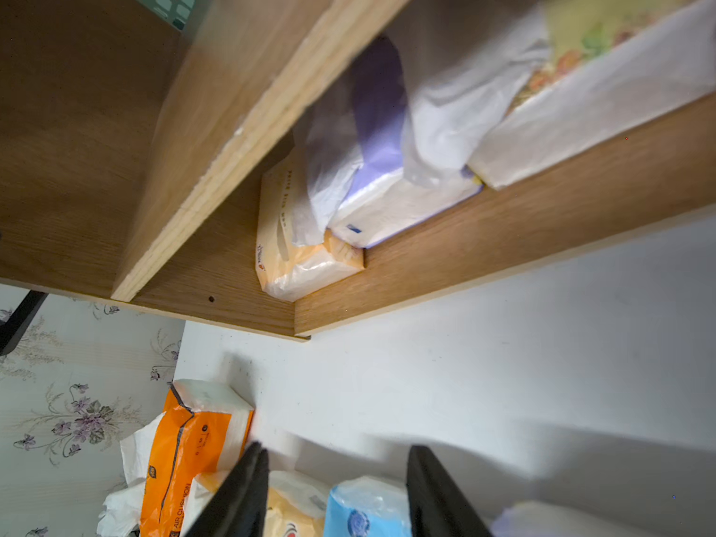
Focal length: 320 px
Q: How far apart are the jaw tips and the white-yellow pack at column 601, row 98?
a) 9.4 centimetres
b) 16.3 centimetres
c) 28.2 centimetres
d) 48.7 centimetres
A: b) 16.3 centimetres
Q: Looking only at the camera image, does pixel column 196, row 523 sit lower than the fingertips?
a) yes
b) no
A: a) yes
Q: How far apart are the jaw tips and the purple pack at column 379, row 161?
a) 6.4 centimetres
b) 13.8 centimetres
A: b) 13.8 centimetres
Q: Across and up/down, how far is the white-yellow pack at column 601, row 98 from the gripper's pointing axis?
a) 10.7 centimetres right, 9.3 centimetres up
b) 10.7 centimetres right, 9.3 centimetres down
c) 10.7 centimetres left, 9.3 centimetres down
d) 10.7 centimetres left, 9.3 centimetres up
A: a) 10.7 centimetres right, 9.3 centimetres up
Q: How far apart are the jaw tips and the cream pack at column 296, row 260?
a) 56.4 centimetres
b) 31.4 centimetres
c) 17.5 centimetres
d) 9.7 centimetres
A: c) 17.5 centimetres
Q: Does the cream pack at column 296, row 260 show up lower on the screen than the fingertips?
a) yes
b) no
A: b) no
